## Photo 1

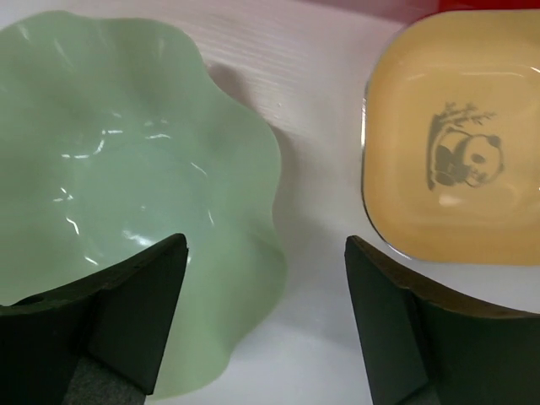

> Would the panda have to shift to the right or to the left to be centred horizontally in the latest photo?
left
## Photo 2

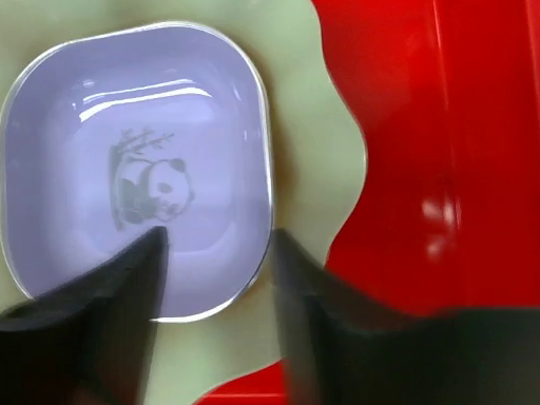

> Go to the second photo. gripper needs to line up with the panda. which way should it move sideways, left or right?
left
